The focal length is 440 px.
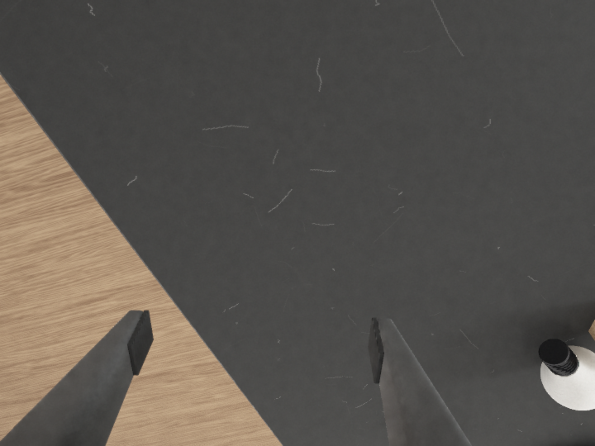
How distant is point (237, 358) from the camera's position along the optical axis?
23.0cm

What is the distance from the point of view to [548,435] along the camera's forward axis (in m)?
0.31

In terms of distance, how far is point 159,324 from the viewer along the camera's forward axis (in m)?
1.32

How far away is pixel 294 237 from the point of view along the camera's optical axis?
0.582 feet

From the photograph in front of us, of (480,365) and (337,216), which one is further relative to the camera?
(480,365)

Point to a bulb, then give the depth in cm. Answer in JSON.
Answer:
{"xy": [568, 374], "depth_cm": 21.4}

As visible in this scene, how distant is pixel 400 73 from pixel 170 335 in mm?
1348

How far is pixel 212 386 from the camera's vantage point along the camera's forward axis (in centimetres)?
155.9

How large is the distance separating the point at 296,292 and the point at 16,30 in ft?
0.45

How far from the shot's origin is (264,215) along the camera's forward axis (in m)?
0.17

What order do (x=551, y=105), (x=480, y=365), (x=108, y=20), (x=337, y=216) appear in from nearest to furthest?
(x=108, y=20) → (x=551, y=105) → (x=337, y=216) → (x=480, y=365)

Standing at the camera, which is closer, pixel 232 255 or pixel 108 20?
pixel 108 20

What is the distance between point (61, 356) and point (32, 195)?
644 mm

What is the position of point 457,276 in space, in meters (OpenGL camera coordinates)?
(0.071, -0.024, -0.197)

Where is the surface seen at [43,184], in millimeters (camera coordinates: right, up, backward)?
(-561, 85, -980)

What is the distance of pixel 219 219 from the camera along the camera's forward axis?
0.17 meters

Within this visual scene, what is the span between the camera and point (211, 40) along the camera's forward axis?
12.7cm

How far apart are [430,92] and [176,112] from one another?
81 mm
